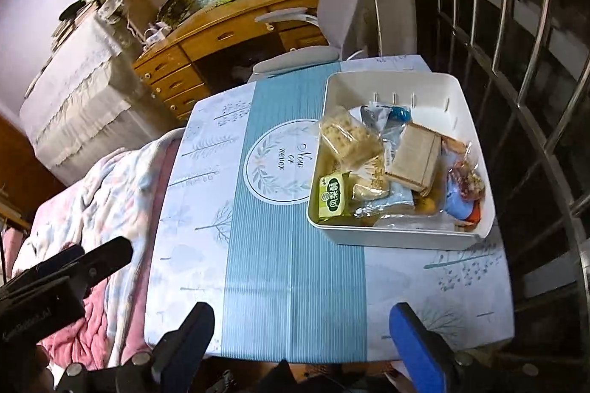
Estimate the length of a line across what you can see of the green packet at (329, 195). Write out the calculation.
Real size: about 4.0 cm
Edges: (318, 196), (348, 195)
Size in pixels = sqrt((348 - 318)^2 + (196 - 195)^2) = 30 px
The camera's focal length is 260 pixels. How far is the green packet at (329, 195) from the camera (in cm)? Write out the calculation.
Depth = focal length * real size / size in pixels = 260 * 4.0 / 30 = 34.7 cm
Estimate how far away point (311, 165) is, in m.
0.466
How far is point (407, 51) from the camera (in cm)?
59.8
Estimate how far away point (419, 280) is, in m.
0.345
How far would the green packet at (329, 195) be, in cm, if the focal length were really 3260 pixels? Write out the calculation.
Depth = focal length * real size / size in pixels = 3260 * 4.0 / 30 = 434.7 cm
